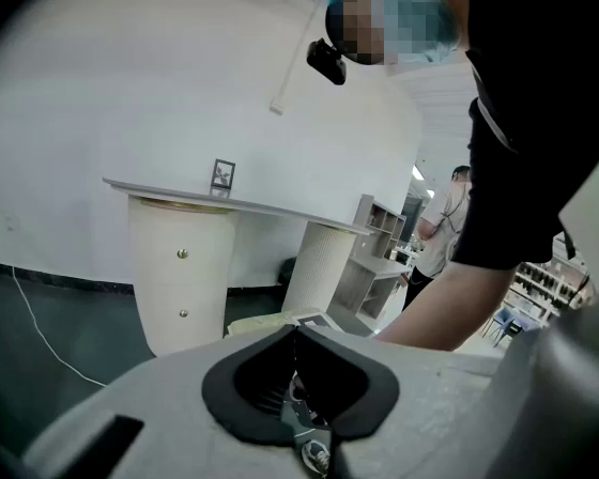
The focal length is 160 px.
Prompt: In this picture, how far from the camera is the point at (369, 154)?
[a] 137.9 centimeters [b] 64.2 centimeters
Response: [a] 137.9 centimeters

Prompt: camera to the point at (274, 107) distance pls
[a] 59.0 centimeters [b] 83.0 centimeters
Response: [b] 83.0 centimeters

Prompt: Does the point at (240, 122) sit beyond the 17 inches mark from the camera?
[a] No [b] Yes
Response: [b] Yes

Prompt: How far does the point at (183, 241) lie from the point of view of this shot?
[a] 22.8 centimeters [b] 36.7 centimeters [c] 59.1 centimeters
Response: [b] 36.7 centimeters

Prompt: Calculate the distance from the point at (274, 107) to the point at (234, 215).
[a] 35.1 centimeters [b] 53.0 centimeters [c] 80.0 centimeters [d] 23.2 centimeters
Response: [c] 80.0 centimeters

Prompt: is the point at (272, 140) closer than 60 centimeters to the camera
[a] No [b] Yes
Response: [a] No

